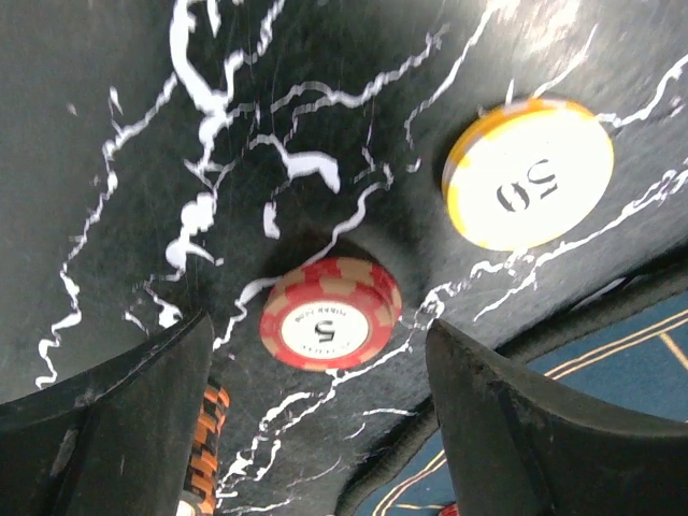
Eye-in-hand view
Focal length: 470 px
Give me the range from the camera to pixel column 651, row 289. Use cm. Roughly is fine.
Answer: approximately 14 centimetres
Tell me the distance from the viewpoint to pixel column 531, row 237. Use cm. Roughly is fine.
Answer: approximately 13 centimetres
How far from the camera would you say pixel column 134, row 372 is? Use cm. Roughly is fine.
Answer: approximately 9 centimetres
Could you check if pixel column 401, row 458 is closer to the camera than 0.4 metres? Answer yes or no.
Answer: yes
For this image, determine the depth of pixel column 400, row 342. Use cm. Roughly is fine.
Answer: approximately 16 centimetres
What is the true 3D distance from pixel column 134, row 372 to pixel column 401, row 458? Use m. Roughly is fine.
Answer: approximately 0.14 metres
